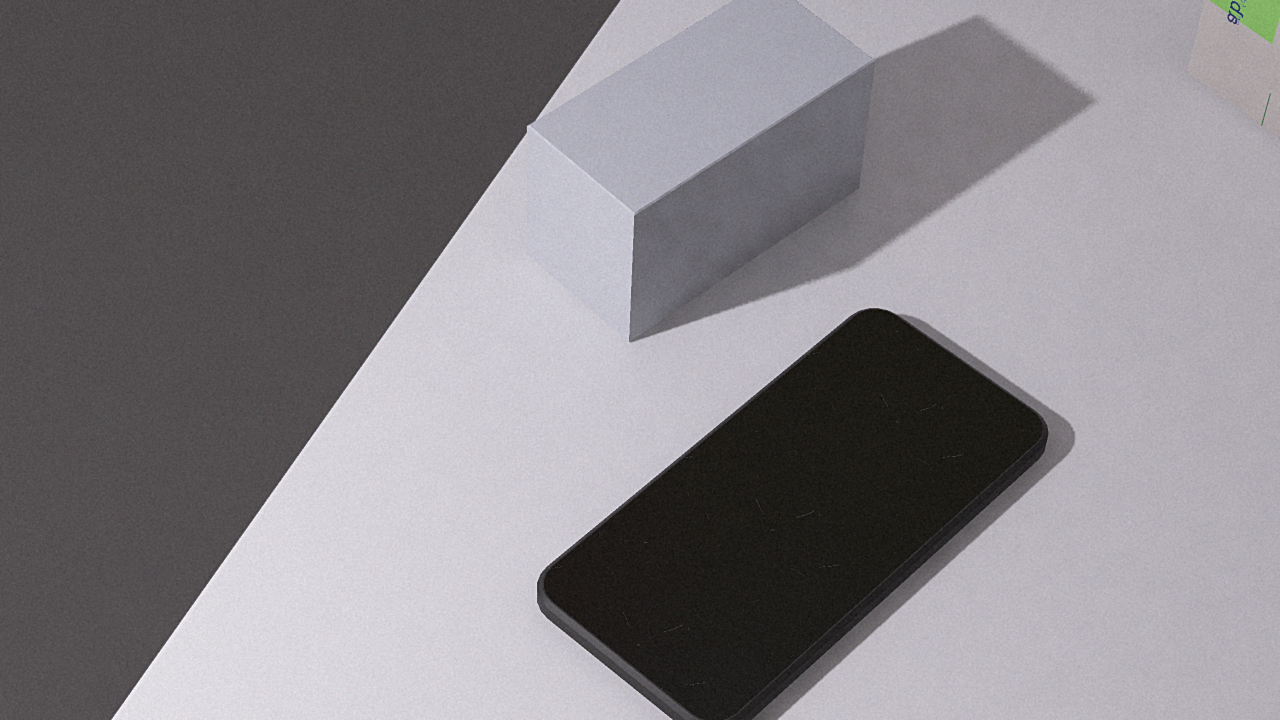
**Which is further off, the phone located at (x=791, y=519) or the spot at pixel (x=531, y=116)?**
That's the spot at pixel (x=531, y=116).

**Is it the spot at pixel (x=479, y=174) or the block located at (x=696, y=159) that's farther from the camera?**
Probably the spot at pixel (x=479, y=174).

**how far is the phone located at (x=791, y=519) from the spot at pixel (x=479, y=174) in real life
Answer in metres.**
It comes to 1.15 m.

